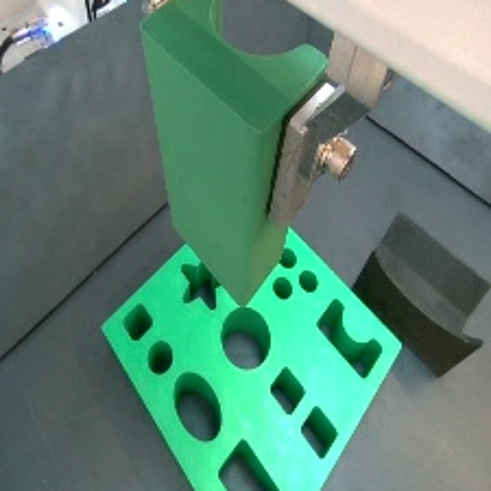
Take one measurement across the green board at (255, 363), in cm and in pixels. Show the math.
Physical size: about 23.0 cm
Edge pixels: (170, 444), (341, 282)
Size in the image = sqrt((341 - 170)^2 + (444 - 282)^2) = 236 px
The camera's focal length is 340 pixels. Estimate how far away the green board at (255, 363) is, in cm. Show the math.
Distance from the camera = focal length * physical size / size in the image = 340 * 23.0 / 236 = 33.1 cm
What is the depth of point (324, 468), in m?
0.309
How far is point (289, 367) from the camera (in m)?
0.351
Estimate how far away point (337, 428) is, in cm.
32.4
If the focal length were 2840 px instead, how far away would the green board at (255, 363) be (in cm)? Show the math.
Distance from the camera = focal length * physical size / size in the image = 2840 * 23.0 / 236 = 276.8 cm
